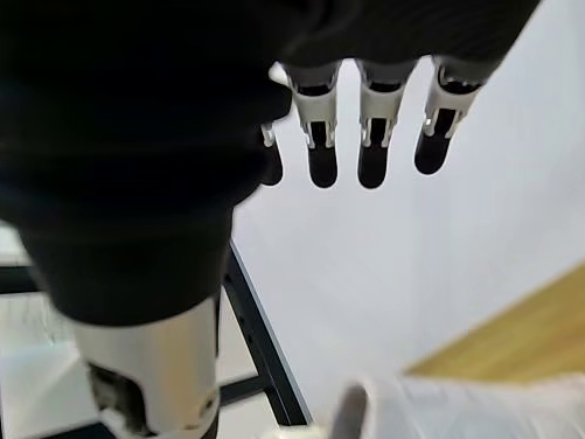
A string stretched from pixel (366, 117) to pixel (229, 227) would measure eleven centimetres.
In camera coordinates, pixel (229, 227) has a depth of seven centimetres.
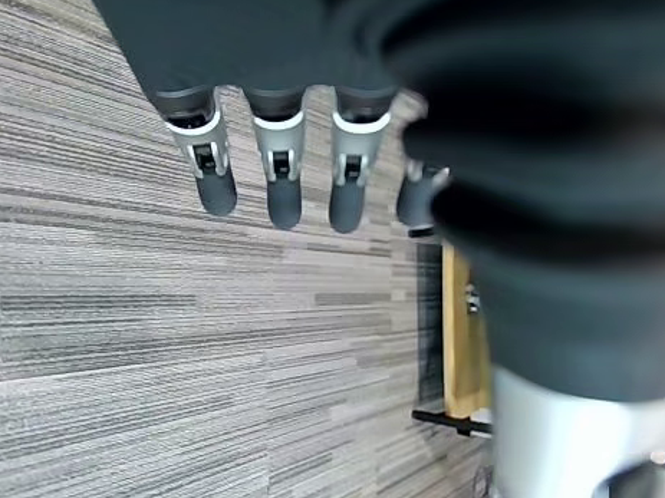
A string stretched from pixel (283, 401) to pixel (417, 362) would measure forty-eight centimetres.
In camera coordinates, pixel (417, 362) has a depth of one hundred twenty centimetres.
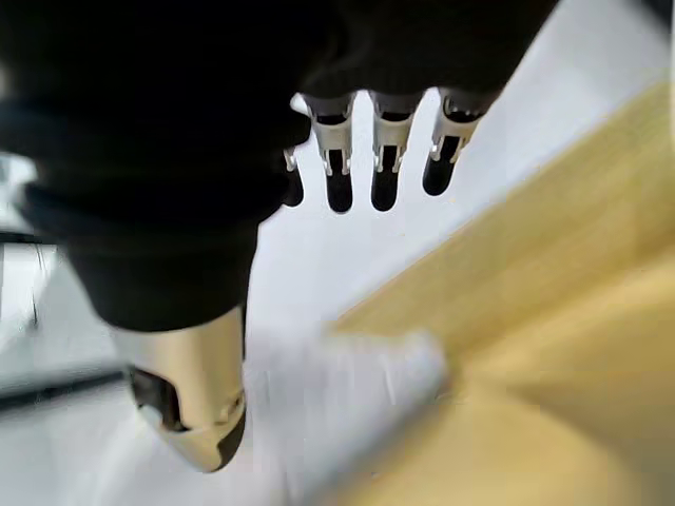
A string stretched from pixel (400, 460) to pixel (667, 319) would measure fifteen centimetres.
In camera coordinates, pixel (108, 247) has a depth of five centimetres.
